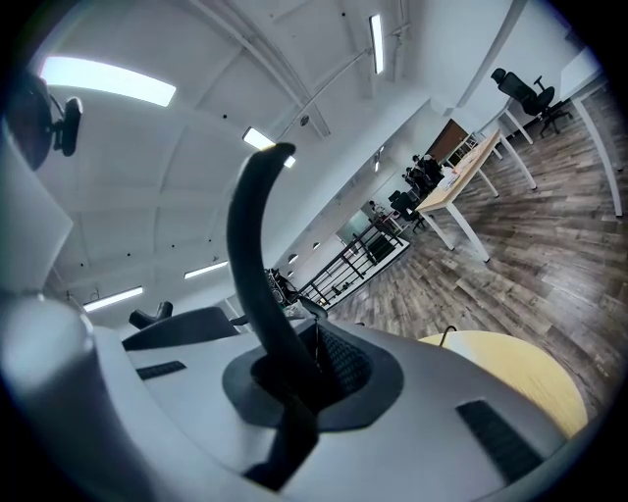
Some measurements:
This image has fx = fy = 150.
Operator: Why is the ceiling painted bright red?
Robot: It isn't red; it's white or pale grey.
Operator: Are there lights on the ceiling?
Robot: Yes, several bright ones.
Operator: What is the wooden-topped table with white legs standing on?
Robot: It is standing on the wood-plank floor.
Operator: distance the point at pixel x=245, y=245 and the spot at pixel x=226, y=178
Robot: roughly 3.83 metres
